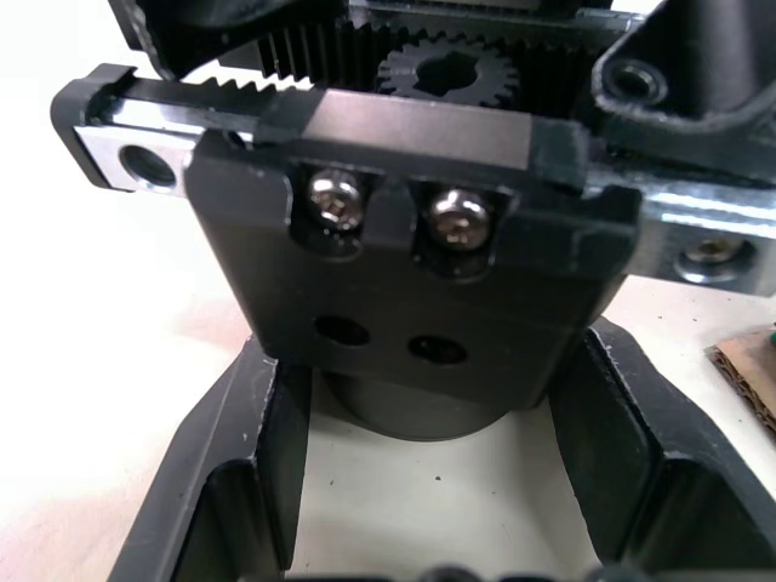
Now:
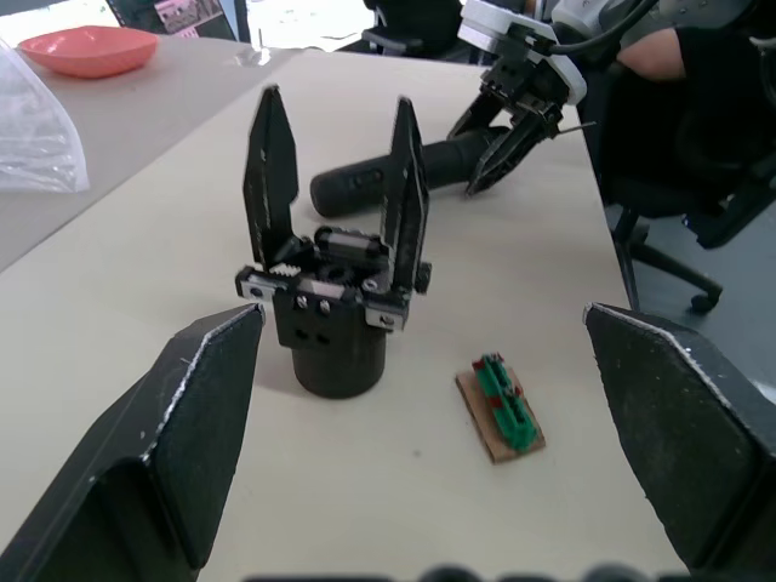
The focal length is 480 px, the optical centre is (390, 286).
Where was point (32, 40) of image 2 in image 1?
out of view
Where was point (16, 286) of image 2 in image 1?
out of view
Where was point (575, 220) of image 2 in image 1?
out of view
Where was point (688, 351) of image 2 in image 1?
on the gripper
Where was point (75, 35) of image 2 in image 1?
out of view
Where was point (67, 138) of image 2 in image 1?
out of view
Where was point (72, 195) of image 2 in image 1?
out of view
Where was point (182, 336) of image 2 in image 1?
on the gripper
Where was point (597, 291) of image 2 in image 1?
out of view
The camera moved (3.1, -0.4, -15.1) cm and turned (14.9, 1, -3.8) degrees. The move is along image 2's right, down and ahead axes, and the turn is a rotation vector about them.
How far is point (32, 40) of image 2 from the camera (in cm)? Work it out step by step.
In image 1: out of view, so can't triangulate
Depth ≈ 59.3 cm
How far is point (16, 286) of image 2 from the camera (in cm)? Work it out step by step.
In image 1: out of view, so can't triangulate
Depth ≈ 28.8 cm
